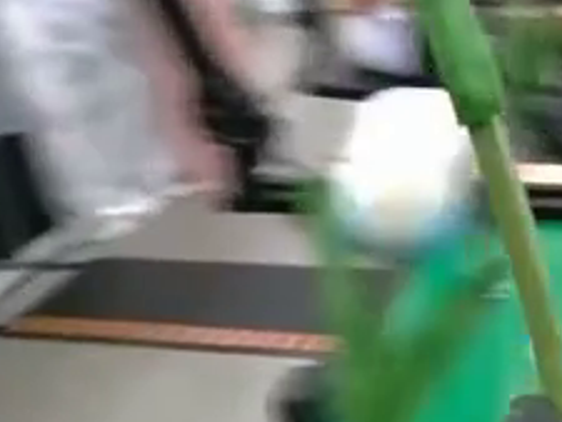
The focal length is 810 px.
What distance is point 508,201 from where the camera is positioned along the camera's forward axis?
10.7 cm

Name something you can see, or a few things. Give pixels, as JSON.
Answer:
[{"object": "white tulip", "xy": [400, 171]}]

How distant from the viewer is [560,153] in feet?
2.935

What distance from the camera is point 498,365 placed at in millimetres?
715

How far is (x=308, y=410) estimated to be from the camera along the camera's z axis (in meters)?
0.637
